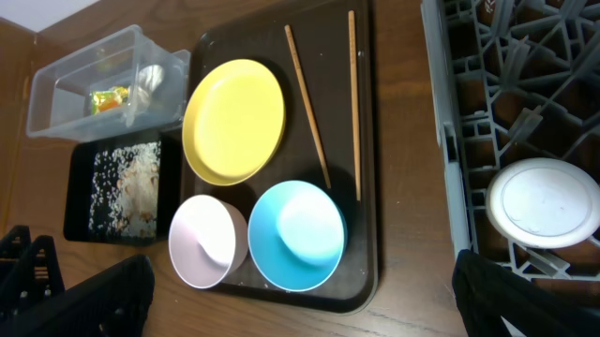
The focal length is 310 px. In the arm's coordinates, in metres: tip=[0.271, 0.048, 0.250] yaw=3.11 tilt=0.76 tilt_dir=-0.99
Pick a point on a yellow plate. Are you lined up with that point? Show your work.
Yellow plate: pixel (234, 117)
Going straight down, the gripper lands at: (414, 237)
Error right in the image ≈ -0.241 m
Error up in the image ≈ 0.165 m
Image right, in the arm's axes = (cos(yaw), sin(yaw)) = (cos(3.11), sin(3.11)) = (-1.000, 0.032)
Image up, in the arm's axes = (-sin(yaw), cos(yaw)) = (-0.032, -1.000)
Move = error right × image right + error up × image up = -0.241 × (-1.000, 0.032) + 0.165 × (-0.032, -1.000) = (0.236, -0.173) m
New position = tip + move = (0.271, 0.048) + (0.236, -0.173) = (0.507, -0.125) m
Length of the move = √(0.236² + (-0.173)²) = 0.293 m
Lined up (within 0.02 m)? 0.293 ≥ 0.02, so no
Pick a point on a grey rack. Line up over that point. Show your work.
Grey rack: pixel (521, 65)
Going straight down, the gripper lands at: (414, 237)
Error right in the image ≈ 0.097 m
Error up in the image ≈ 0.141 m
Image right, in the arm's axes = (cos(yaw), sin(yaw)) = (cos(3.11), sin(3.11)) = (-1.000, 0.032)
Image up, in the arm's axes = (-sin(yaw), cos(yaw)) = (-0.032, -1.000)
Move = error right × image right + error up × image up = 0.097 × (-1.000, 0.032) + 0.141 × (-0.032, -1.000) = (-0.102, -0.138) m
New position = tip + move = (0.271, 0.048) + (-0.102, -0.138) = (0.169, -0.090) m
Length of the move = √((-0.102)² + (-0.138)²) = 0.172 m
Already lined up (within 0.02 m)? 0.172 ≥ 0.02, so no
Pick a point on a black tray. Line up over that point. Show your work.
Black tray: pixel (248, 38)
Going straight down, the gripper lands at: (414, 237)
Error right in the image ≈ -0.220 m
Error up in the image ≈ 0.287 m
Image right, in the arm's axes = (cos(yaw), sin(yaw)) = (cos(3.11), sin(3.11)) = (-1.000, 0.032)
Image up, in the arm's axes = (-sin(yaw), cos(yaw)) = (-0.032, -1.000)
Move = error right × image right + error up × image up = -0.220 × (-1.000, 0.032) + 0.287 × (-0.032, -1.000) = (0.211, -0.294) m
New position = tip + move = (0.271, 0.048) + (0.211, -0.294) = (0.482, -0.246) m
Length of the move = √(0.211² + (-0.294)²) = 0.362 m
Already lined up (within 0.02 m)? 0.362 ≥ 0.02, so no
